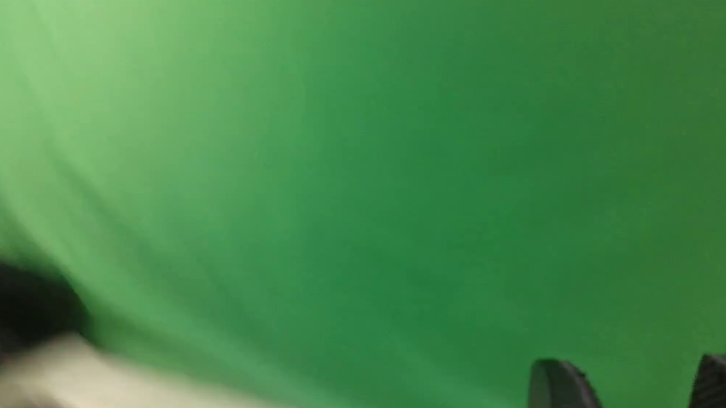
Estimate how far from the lens point (600, 191) is.
Answer:
52 cm
Guess how far point (410, 183) is from the lens.
Answer:
55 cm
Ranking point (672, 121) and point (229, 191) by distance from the camera, which comes out farther?
Answer:
Point (229, 191)
